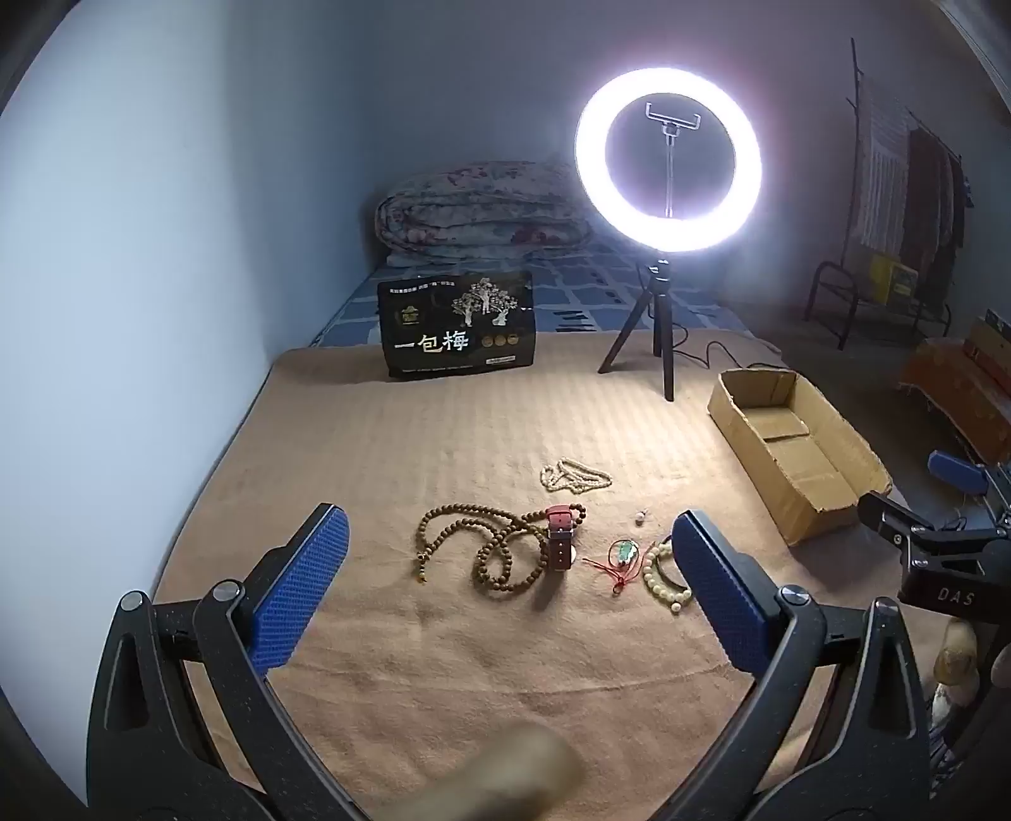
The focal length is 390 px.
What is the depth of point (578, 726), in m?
0.207
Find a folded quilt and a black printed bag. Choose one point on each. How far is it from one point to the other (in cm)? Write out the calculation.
Folded quilt: pixel (480, 208), depth ≈ 112.7 cm
Black printed bag: pixel (458, 325), depth ≈ 57.8 cm
Offset in the image plane ≈ 48.9 cm
Depth offset = 112.7 − 57.8 = 54.9 cm
Total distance = √(offset in the image plane² + depth offset²) = √(48.9² + 54.9²) = 73.5 cm
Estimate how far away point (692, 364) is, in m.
0.631
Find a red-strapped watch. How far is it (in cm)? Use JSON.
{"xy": [559, 537], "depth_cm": 30.3}
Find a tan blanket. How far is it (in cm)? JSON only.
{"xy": [442, 442], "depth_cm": 47.9}
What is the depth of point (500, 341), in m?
0.598
